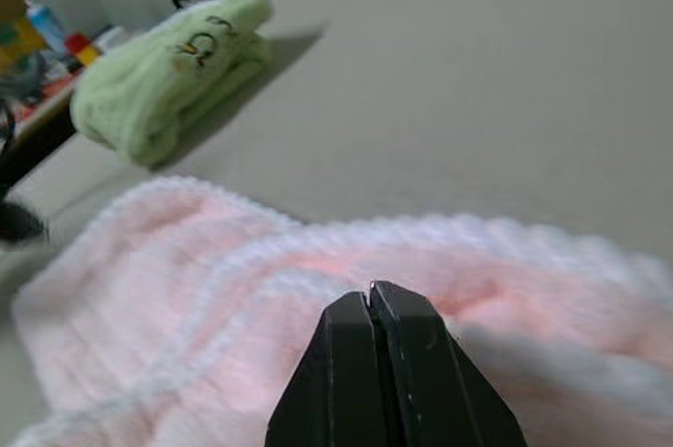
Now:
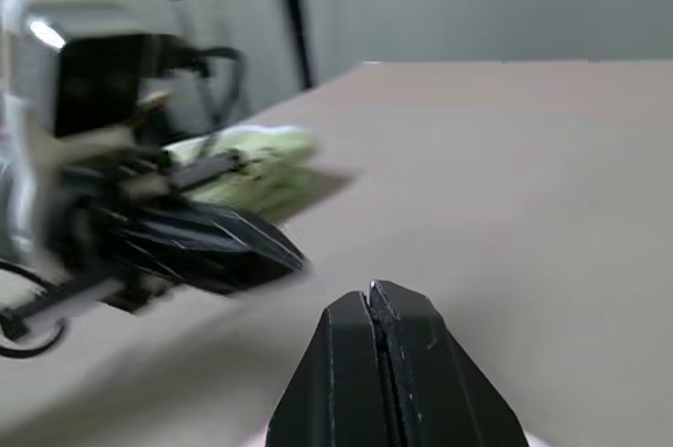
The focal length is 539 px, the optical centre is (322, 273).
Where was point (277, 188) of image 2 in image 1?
[235, 66]
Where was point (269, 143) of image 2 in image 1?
[213, 12]
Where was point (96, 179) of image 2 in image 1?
out of view
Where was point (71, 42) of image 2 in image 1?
out of view
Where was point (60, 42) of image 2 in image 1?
out of view
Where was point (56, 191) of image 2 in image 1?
out of view
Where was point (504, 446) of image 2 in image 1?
on the gripper
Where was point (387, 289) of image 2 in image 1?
on the gripper
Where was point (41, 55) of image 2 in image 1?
out of view
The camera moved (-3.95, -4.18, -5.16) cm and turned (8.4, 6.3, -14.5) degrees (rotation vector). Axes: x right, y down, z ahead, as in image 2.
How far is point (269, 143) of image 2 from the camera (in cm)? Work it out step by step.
In image 1: (213, 12)
Lens distortion: small
With the camera's turn undone = (213, 12) rotated by (-8.4, -6.3, 14.5) degrees = (216, 74)
Parallax in y = 74 - 143 = -69 px
Pixels from centre = 74 - 273 = -199 px
Depth = (focal length · move down - pixels from centre · move ahead) / parallax = (539 · (-4.18) - (-199) · (-5.16)) / (-69) = (-2253.02 - 1026.84) / (-69) = -3279.86 / (-69) = 47.5 cm
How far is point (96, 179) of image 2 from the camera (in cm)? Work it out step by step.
In image 1: out of view, so can't triangulate
Depth ≈ 20.2 cm
